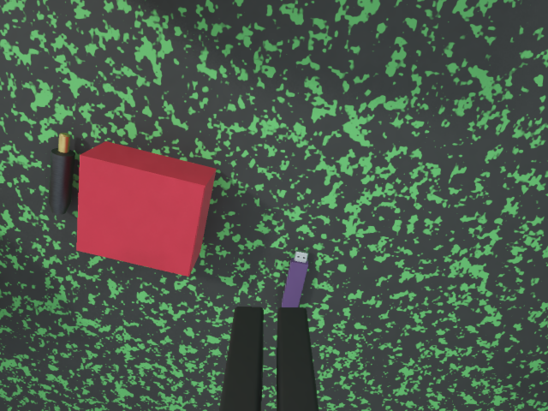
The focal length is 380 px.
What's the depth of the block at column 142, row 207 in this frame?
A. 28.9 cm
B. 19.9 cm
B

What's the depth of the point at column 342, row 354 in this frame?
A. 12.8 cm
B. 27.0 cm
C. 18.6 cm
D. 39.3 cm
B

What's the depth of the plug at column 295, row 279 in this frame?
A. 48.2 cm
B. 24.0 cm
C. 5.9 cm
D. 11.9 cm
B

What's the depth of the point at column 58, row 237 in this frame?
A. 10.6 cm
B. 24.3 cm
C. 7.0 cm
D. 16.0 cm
B

